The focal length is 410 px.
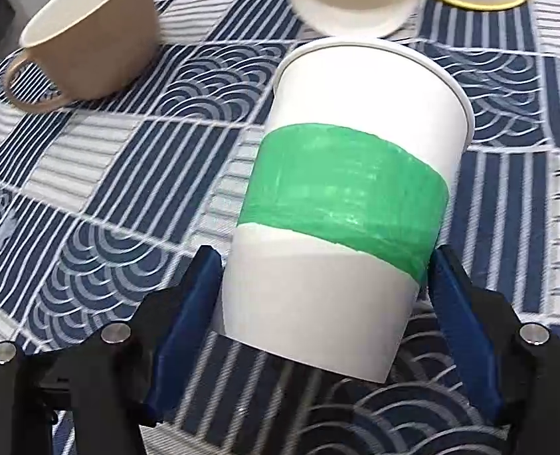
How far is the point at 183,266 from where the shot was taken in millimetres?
178

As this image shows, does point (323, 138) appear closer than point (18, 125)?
Yes

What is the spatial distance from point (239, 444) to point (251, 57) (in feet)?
0.707

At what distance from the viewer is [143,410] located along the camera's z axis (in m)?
0.072

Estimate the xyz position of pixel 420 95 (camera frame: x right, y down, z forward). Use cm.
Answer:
(4.0, -3.6, 10.7)

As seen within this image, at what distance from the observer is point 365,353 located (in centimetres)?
10.0

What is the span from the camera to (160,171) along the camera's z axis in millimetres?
212

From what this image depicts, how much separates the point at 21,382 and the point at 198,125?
17.8 centimetres

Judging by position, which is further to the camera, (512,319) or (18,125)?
(18,125)

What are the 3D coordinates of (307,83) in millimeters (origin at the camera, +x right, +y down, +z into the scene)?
(8, -42, 115)

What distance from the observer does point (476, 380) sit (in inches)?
3.01

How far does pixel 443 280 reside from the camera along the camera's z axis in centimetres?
10.4

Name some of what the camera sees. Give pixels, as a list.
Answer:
- green band [351,183]

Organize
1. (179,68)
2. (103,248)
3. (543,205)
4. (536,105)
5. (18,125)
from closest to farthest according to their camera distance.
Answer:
1. (543,205)
2. (536,105)
3. (103,248)
4. (179,68)
5. (18,125)

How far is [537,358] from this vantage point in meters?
0.067

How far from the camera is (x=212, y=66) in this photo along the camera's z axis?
0.249m

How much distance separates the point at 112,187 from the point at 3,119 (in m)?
0.199

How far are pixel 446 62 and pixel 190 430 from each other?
0.212 meters
